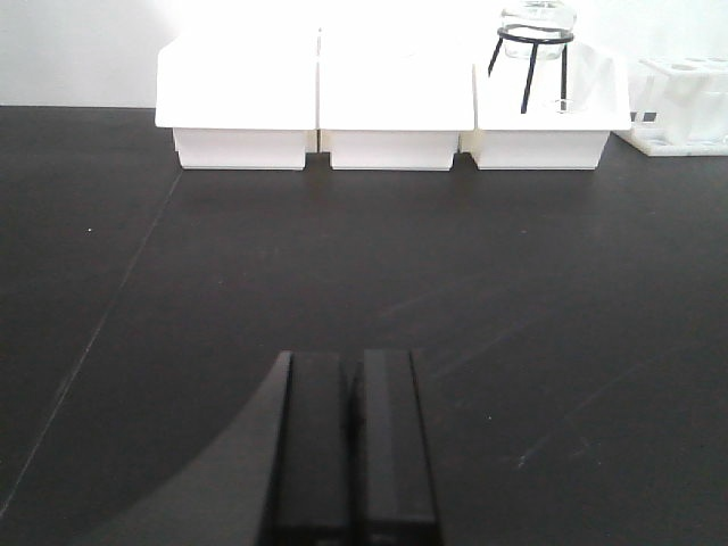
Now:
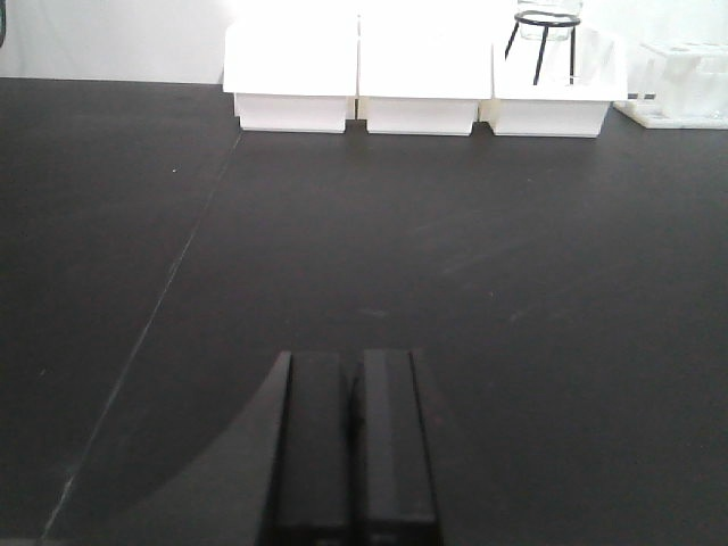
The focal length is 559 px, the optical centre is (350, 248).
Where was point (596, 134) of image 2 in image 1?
[595, 166]
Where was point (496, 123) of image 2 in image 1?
[480, 156]
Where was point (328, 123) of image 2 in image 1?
[285, 159]
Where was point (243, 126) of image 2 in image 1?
[184, 165]
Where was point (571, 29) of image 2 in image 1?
[563, 46]
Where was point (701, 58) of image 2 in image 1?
[709, 77]
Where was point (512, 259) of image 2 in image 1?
[511, 353]
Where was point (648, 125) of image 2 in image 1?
[651, 153]
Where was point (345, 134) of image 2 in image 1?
[305, 171]
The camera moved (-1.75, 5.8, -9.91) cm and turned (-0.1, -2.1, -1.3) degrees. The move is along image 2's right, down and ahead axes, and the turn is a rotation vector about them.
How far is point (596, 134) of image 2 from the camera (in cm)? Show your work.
Match in image 1: (595, 166)
Lens distortion: small
With the camera's turn undone = (595, 166) rotated by (0.1, 2.1, 1.3) degrees = (622, 170)
Parallax in y = 170 - 134 = 36 px
Pixels from centre = 170 - 248 = -78 px
Depth = (focal length * move down - pixels from centre * move ahead) / parallax = (559 * 5.8 - (-78) * (-9.91)) / 36 = (3242.2 - 772.98) / 36 = 2469.22 / 36 = 68.6 cm
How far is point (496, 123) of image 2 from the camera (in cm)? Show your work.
Match in image 1: (480, 156)
Lens distortion: small
With the camera's turn undone = (480, 156) rotated by (0.1, 2.1, 1.3) degrees = (504, 157)
Parallax in y = 157 - 123 = 34 px
Pixels from centre = 157 - 248 = -91 px
Depth = (focal length * move down - pixels from centre * move ahead) / parallax = (559 * 5.8 - (-91) * (-9.91)) / 34 = (3242.2 - 901.81) / 34 = 2340.39 / 34 = 68.8 cm
